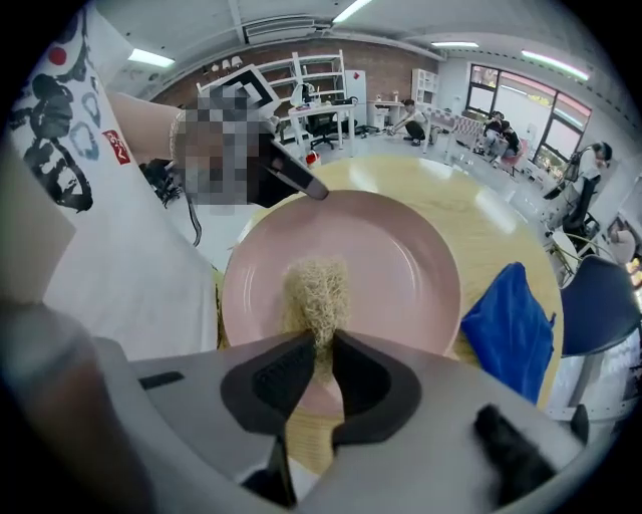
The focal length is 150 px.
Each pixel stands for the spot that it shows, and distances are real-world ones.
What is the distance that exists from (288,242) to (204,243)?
77.17 inches

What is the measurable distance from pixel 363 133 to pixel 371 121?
0.90 m

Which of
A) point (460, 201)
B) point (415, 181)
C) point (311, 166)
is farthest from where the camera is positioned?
point (311, 166)

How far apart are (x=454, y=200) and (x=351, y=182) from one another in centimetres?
20.9

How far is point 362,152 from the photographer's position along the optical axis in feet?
7.51

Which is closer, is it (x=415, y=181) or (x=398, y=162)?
(x=415, y=181)

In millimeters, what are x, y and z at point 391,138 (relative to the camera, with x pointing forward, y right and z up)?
(2656, 1488, 2619)

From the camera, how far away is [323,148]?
2.49m

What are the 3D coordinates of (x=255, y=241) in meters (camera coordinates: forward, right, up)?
(0.228, -0.110, 0.025)

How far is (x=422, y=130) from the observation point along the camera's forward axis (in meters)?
2.04

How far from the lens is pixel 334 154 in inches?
90.28

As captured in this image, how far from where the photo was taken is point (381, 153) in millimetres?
2206

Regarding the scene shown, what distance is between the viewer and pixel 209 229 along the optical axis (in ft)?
5.60

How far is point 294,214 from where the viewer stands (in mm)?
238

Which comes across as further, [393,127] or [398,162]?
[393,127]

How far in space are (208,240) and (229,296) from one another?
1.93 m

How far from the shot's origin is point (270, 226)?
234 mm
